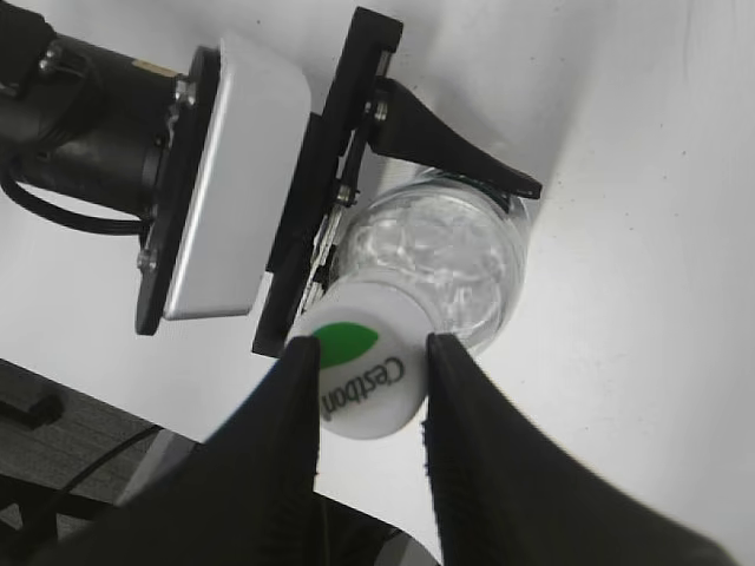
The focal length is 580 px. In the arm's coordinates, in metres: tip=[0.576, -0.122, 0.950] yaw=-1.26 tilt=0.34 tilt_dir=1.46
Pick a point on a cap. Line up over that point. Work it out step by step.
Cap: pixel (371, 327)
Where the gripper would land: (374, 382)
Offset right in the image ~ 0.001 m
Offset up in the image ~ 0.016 m
Image right, in the arm's axes = (cos(yaw), sin(yaw)) = (cos(-1.26), sin(-1.26)) = (0.306, -0.952)
Image up, in the arm's axes = (-sin(yaw), cos(yaw)) = (0.952, 0.306)
Move = offset right * image right + offset up * image up = 0.001 * (0.306, -0.952) + 0.016 * (0.952, 0.306) = (0.016, 0.004) m
New position = tip + move = (0.576, -0.122) + (0.016, 0.004) = (0.592, -0.118) m
Distance to move = sqrt(0.016**2 + 0.004**2) = 0.016 m
Already lined up (within 0.02 m)? 0.016 < 0.02, so yes
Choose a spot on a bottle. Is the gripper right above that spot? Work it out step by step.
Bottle: pixel (428, 262)
Where the gripper would land: (374, 382)
Offset right in the image ~ 0.003 m
Offset up in the image ~ 0.015 m
Image right, in the arm's axes = (cos(yaw), sin(yaw)) = (cos(-1.26), sin(-1.26)) = (0.306, -0.952)
Image up, in the arm's axes = (-sin(yaw), cos(yaw)) = (0.952, 0.306)
Move = offset right * image right + offset up * image up = 0.003 * (0.306, -0.952) + 0.015 * (0.952, 0.306) = (0.015, 0.002) m
New position = tip + move = (0.576, -0.122) + (0.015, 0.002) = (0.591, -0.120) m
Distance to move = sqrt(0.015**2 + 0.002**2) = 0.015 m
Lined up (within 0.02 m)? 0.015 < 0.02, so yes
